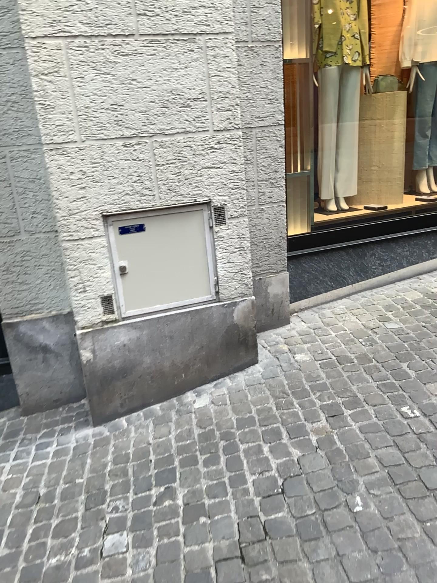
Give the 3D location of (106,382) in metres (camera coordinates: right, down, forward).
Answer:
(-0.58, 0.51, 2.55)

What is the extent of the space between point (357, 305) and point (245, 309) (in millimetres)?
1015

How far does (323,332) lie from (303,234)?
686 millimetres

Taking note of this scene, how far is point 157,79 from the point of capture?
7.43ft

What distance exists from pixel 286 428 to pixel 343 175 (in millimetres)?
2293

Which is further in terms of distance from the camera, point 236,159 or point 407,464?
point 236,159

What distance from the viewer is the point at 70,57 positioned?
214 cm

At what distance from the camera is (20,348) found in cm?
276

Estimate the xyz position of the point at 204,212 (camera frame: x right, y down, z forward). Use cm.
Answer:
(-7, -38, 250)

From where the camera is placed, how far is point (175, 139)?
7.72 feet

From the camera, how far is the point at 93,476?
2182 millimetres

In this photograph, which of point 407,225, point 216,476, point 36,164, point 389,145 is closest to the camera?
point 216,476

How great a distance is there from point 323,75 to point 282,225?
4.21 feet

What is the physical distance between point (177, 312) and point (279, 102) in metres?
1.36

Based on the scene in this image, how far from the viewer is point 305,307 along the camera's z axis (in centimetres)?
328

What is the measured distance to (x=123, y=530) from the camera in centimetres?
186

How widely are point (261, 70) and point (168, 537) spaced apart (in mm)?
2338

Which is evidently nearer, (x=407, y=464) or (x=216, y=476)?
(x=407, y=464)

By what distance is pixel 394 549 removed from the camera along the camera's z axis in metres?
1.59

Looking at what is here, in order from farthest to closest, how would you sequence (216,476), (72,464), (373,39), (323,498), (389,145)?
(373,39)
(389,145)
(72,464)
(216,476)
(323,498)

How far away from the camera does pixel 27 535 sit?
1.93 meters

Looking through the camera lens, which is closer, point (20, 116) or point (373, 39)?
point (20, 116)

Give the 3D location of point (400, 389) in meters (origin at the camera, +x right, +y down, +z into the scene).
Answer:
(0.89, 0.51, 2.36)
